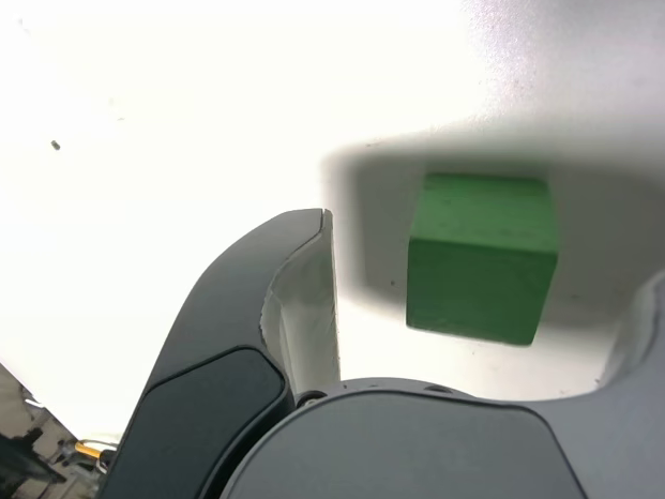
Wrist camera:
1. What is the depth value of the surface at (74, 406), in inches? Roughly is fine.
17 inches from the camera.
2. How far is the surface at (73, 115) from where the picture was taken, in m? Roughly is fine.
0.18 meters or so.
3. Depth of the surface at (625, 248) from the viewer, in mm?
Depth: 146 millimeters.
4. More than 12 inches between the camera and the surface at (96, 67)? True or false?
False
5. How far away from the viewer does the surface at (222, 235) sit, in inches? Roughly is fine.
The camera is 8 inches from the surface at (222, 235).
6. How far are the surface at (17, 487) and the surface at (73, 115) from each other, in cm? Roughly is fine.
Estimated: 292 centimeters.
